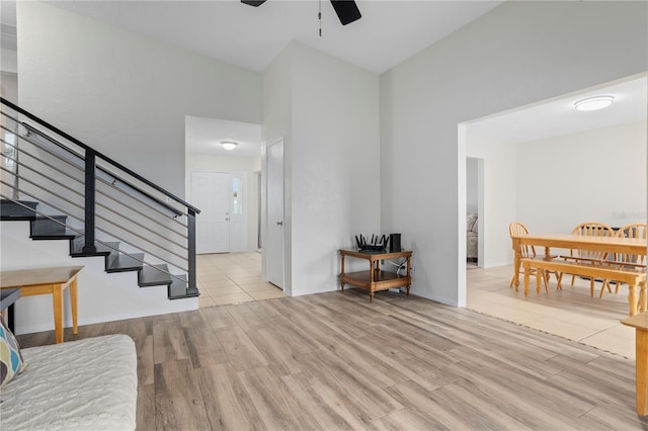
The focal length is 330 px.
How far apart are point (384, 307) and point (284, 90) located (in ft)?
9.73

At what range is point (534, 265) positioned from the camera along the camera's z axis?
402 cm

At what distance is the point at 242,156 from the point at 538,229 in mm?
6758

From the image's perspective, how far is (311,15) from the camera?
11.6 feet

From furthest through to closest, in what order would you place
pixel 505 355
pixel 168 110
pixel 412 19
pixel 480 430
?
pixel 168 110 > pixel 412 19 > pixel 505 355 > pixel 480 430

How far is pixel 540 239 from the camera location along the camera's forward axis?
4.05m

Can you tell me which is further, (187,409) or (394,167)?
(394,167)

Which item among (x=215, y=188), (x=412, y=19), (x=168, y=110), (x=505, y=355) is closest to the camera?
(x=505, y=355)

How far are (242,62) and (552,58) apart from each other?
3630 millimetres

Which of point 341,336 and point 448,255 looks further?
point 448,255

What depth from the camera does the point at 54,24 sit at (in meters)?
3.64

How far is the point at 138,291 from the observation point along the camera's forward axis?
3.38 meters

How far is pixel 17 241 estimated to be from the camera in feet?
9.66

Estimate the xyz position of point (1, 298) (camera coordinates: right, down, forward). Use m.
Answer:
(-1.81, 0.47, 1.83)

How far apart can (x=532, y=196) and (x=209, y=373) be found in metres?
6.59

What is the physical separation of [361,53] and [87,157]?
3.31 m

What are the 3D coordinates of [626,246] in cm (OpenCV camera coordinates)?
(296, 30, 321)

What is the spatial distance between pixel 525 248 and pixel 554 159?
2.63 m

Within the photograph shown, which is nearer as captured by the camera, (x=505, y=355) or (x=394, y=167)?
(x=505, y=355)

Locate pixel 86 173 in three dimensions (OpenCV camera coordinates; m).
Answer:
(-2.19, -0.39, 3.02)

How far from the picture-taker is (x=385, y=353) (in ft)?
8.09

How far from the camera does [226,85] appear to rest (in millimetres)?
4582

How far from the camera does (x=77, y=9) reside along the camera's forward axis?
11.9 ft
